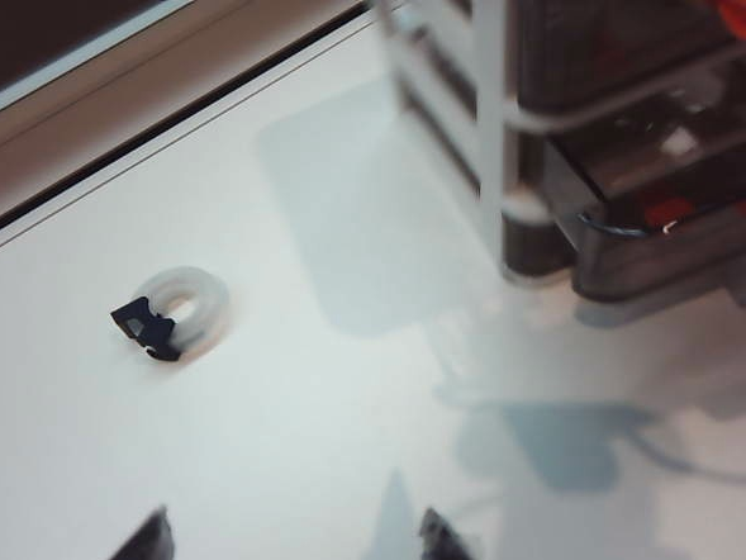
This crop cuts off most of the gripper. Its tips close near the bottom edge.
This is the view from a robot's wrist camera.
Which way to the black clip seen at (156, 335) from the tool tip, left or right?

Left, that's it.

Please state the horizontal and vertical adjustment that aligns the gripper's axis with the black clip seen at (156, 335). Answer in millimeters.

Go 93 millimeters left and 77 millimeters down.

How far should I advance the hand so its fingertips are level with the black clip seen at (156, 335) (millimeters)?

Looks like 186 millimeters.

